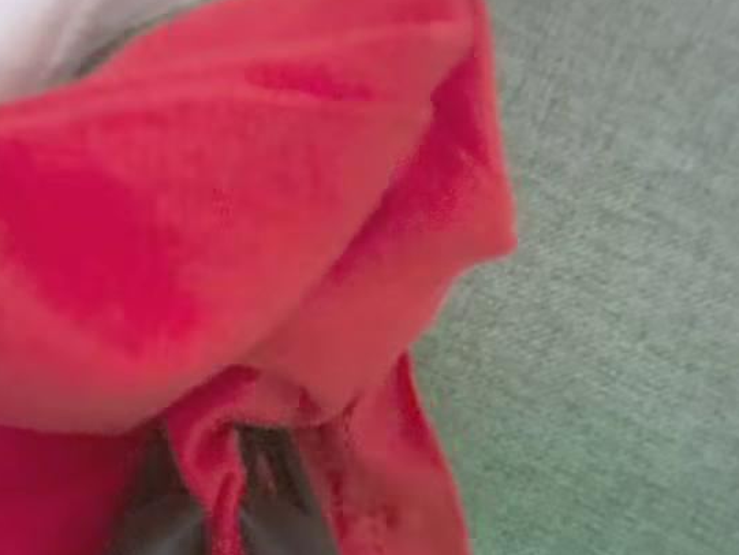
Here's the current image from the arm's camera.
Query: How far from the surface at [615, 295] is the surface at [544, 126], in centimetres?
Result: Around 2.5 centimetres.
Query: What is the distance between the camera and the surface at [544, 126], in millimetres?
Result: It's roughly 101 millimetres from the lens.
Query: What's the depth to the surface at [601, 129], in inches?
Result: Roughly 4.0 inches from the viewpoint.
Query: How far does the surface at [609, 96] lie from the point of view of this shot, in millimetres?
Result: Close to 103 millimetres.
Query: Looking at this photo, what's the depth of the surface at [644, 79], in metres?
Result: It's about 0.105 metres away.
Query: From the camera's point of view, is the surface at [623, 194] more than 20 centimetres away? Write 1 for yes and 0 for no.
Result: 0
